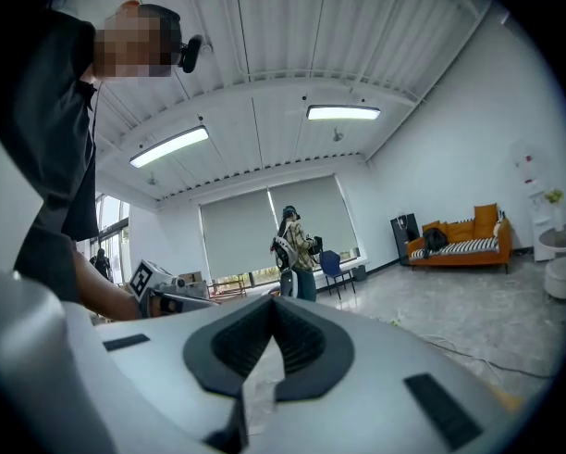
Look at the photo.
Between the spot at pixel <152, 214> and the spot at pixel <290, 136>, the one more in the foreground is the spot at pixel <290, 136>.
A string stretched from the spot at pixel <382, 184> to the spot at pixel <152, 214> would measure 6.2 m.
In camera coordinates, the spot at pixel <291, 163> has a depth of 3.2 m.
The camera is separated from the spot at pixel <382, 184> by 3.1 m.
In terms of distance to the camera, between the spot at pixel <210, 253> and the spot at pixel <316, 114> the larger belongs to the spot at pixel <210, 253>.
From where the picture was taken, the spot at pixel <238, 147> is about 2.2 m away.
A string stretched from the spot at pixel <291, 163> to the spot at pixel <210, 253> would measure 2.9 m.
